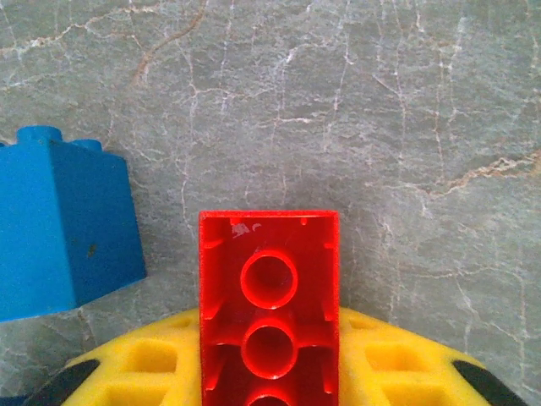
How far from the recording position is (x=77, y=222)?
0.076 metres

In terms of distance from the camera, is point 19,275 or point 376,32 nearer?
point 19,275

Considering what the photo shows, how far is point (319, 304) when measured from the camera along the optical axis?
0.080 m

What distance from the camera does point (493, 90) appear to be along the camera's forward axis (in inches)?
3.59

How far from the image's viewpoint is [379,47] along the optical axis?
0.095 meters

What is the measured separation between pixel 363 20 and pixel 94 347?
129mm

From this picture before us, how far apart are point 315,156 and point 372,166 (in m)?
0.016

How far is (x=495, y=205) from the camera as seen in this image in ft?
0.298

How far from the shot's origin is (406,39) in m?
0.094

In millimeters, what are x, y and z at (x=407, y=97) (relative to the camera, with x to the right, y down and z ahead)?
(38, -29, 94)

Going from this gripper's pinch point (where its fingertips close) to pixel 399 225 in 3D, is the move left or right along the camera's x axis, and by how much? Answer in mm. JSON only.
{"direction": "right", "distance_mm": 35}

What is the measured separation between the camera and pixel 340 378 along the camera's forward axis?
6.8 centimetres

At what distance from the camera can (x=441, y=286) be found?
0.302ft

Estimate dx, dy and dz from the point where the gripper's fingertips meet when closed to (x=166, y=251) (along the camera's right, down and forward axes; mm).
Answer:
(-33, -19, 8)

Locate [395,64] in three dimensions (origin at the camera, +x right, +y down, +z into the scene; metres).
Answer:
(0.035, -0.039, 0.094)

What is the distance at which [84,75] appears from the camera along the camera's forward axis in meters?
0.105

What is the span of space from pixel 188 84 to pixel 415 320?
9.6cm

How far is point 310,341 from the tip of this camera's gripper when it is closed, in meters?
0.022

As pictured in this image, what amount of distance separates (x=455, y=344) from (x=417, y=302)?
0.051 feet

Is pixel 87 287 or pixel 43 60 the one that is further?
pixel 43 60

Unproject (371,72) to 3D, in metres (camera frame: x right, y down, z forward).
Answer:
(0.028, -0.037, 0.095)

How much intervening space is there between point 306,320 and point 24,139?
0.078 metres

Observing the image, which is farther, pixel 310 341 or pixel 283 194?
pixel 283 194
